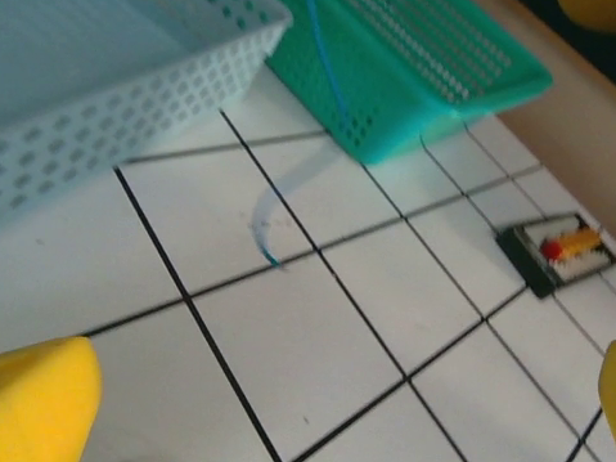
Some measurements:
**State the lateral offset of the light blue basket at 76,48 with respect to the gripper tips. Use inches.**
Left by 7.5 inches

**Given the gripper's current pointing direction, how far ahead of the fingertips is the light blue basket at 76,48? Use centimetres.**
29.4 centimetres

